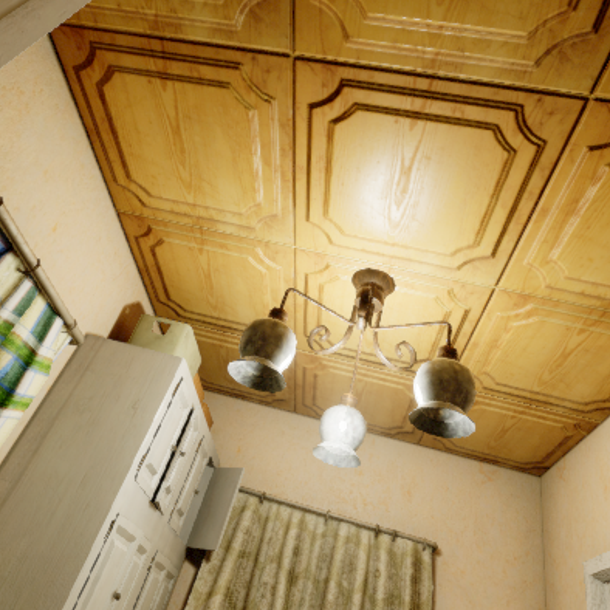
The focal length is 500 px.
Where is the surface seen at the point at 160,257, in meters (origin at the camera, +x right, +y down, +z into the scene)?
(-0.71, -0.24, 2.41)

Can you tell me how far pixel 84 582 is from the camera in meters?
1.73

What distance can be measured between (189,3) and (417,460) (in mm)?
2864

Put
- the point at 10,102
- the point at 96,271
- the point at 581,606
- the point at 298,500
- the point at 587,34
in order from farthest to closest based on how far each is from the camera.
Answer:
1. the point at 298,500
2. the point at 581,606
3. the point at 96,271
4. the point at 10,102
5. the point at 587,34

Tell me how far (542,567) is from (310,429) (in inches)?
60.2

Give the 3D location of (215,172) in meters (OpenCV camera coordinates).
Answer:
(-0.34, -0.51, 1.87)

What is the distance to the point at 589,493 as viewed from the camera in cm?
256

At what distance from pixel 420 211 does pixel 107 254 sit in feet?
4.60

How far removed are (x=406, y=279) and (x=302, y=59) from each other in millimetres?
1000

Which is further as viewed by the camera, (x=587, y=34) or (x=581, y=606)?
(x=581, y=606)

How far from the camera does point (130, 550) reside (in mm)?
1999

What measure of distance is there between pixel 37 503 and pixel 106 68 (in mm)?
1540

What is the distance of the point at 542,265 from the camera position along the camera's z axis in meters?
1.82

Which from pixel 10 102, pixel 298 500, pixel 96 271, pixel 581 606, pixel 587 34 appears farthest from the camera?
pixel 298 500

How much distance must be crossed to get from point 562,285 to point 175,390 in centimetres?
160

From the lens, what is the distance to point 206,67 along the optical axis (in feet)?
4.99

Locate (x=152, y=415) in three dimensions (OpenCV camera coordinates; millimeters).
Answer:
(-607, 433, 2014)

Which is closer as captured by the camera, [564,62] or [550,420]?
[564,62]

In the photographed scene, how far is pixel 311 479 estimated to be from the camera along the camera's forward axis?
320 centimetres

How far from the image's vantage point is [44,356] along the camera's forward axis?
179 cm

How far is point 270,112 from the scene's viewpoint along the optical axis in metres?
1.59

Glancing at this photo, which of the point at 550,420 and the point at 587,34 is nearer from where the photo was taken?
the point at 587,34

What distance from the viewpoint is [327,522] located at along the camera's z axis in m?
2.98
